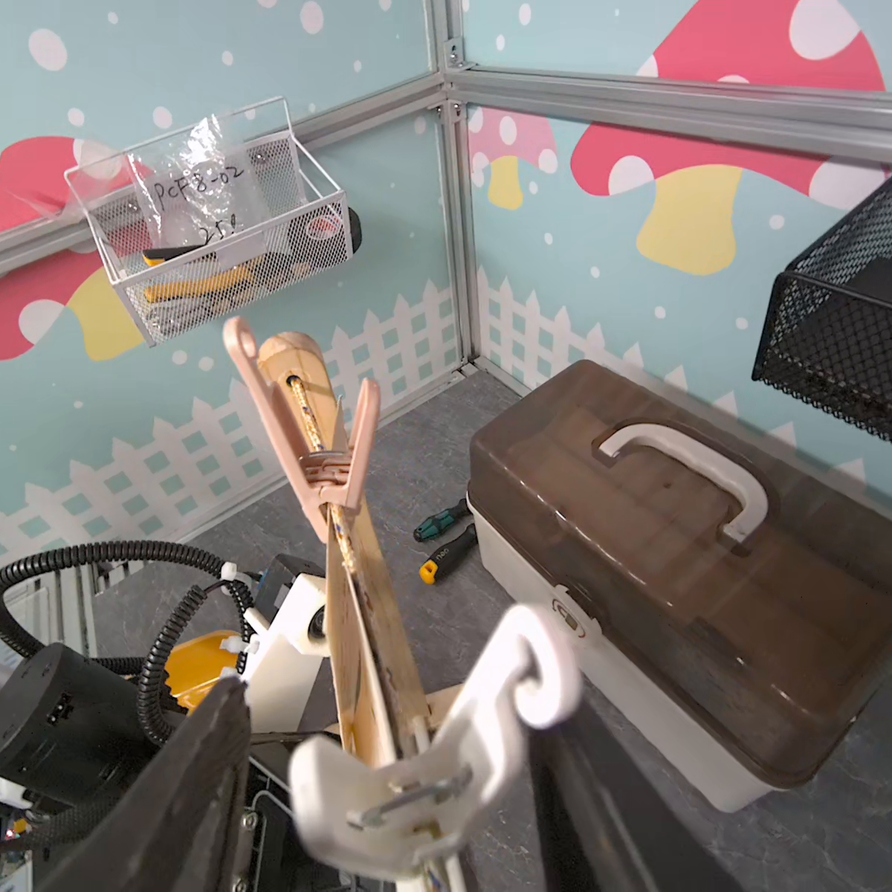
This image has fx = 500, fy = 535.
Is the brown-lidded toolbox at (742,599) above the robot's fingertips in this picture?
yes

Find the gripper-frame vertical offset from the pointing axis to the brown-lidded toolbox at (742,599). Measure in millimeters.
down: 156 millimeters

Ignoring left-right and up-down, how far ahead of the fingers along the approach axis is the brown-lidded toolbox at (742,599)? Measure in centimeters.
19.3 centimeters

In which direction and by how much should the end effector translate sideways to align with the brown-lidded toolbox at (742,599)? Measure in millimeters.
right: 241 millimeters

